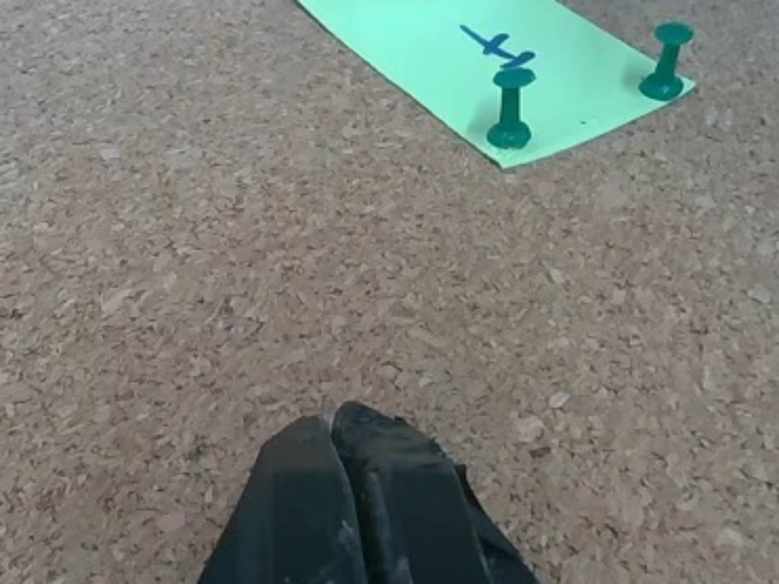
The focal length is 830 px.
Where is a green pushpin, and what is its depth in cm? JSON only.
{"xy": [662, 85], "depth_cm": 15.8}
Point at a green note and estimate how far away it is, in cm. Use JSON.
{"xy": [433, 11], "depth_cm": 17.8}
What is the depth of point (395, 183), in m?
0.141
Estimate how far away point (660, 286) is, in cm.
12.6
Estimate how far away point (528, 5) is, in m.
0.181
